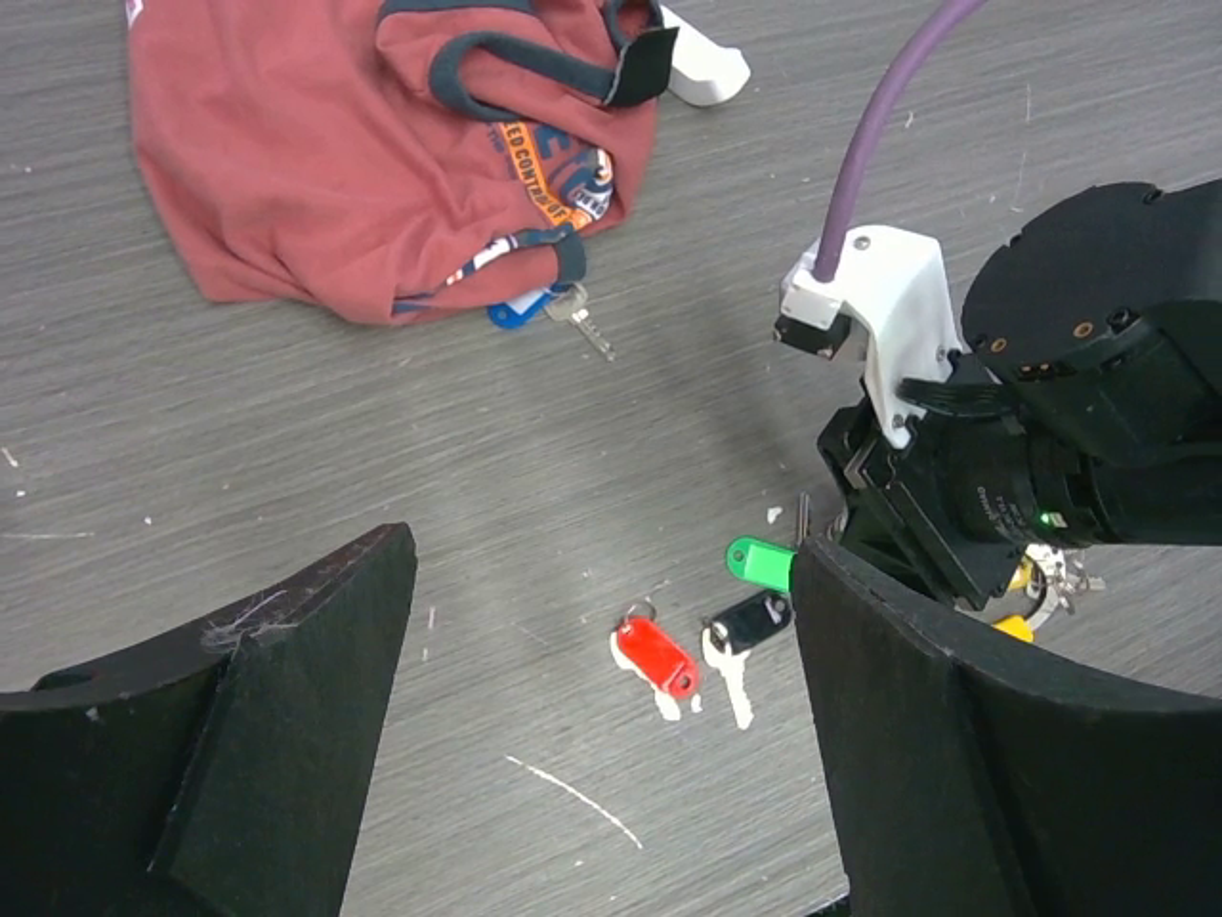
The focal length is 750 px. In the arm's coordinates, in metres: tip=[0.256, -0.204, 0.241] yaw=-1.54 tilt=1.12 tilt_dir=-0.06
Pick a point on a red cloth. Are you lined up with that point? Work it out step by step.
Red cloth: at (350, 161)
Where the gripper would land if it went straight down: (520, 601)
Offset right in the image ~ -0.093 m
Offset up in the image ~ 0.206 m
Image right, in the arm's axes = (cos(yaw), sin(yaw)) = (cos(-1.54), sin(-1.54)) = (0.031, -1.000)
Image up, in the arm's axes = (-sin(yaw), cos(yaw)) = (1.000, 0.031)
Move = offset right * image right + offset up * image up = -0.093 * (0.031, -1.000) + 0.206 * (1.000, 0.031) = (0.203, 0.099) m
Goal = tip + move = (0.256, -0.204) + (0.203, 0.099) = (0.459, -0.105) m
Distance to move = sqrt(0.203**2 + 0.099**2) = 0.226 m
Lined up (within 0.02 m)? 0.226 >= 0.02, so no
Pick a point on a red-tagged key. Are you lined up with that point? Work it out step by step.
Red-tagged key: at (642, 640)
Where the gripper would land if it went straight down: (520, 601)
Offset right in the image ~ 0.059 m
Offset up in the image ~ -0.019 m
Image right, in the arm's axes = (cos(yaw), sin(yaw)) = (cos(-1.54), sin(-1.54)) = (0.031, -1.000)
Image up, in the arm's axes = (-sin(yaw), cos(yaw)) = (1.000, 0.031)
Move = offset right * image right + offset up * image up = 0.059 * (0.031, -1.000) + (-0.019) * (1.000, 0.031) = (-0.017, -0.060) m
Goal = tip + move = (0.256, -0.204) + (-0.017, -0.060) = (0.239, -0.264) m
Distance to move = sqrt((-0.017)**2 + (-0.060)**2) = 0.062 m
Lined up (within 0.02 m)? 0.062 >= 0.02, so no
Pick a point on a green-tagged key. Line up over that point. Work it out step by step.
Green-tagged key: at (757, 562)
Where the gripper would land if it went straight down: (520, 601)
Offset right in the image ~ 0.122 m
Offset up in the image ~ 0.021 m
Image right, in the arm's axes = (cos(yaw), sin(yaw)) = (cos(-1.54), sin(-1.54)) = (0.031, -1.000)
Image up, in the arm's axes = (-sin(yaw), cos(yaw)) = (1.000, 0.031)
Move = offset right * image right + offset up * image up = 0.122 * (0.031, -1.000) + 0.021 * (1.000, 0.031) = (0.025, -0.121) m
Goal = tip + move = (0.256, -0.204) + (0.025, -0.121) = (0.281, -0.325) m
Distance to move = sqrt(0.025**2 + (-0.121)**2) = 0.124 m
Already lined up (within 0.02 m)? 0.124 >= 0.02, so no
